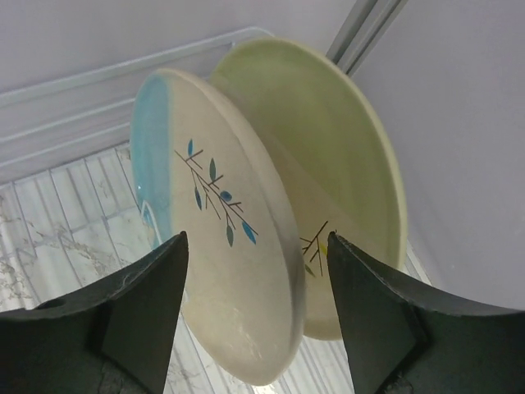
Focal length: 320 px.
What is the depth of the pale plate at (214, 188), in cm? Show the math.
Physical size ≈ 17.6 cm
Opposite edges: (161, 69), (282, 372)
Apparent size = sqrt((282 - 161)^2 + (372 - 69)^2) = 326 px
Depth = focal length * physical size / apparent size = 320 * 17.6 / 326 = 17.3 cm
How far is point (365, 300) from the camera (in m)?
0.094
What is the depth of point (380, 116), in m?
0.361
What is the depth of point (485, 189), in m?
0.282
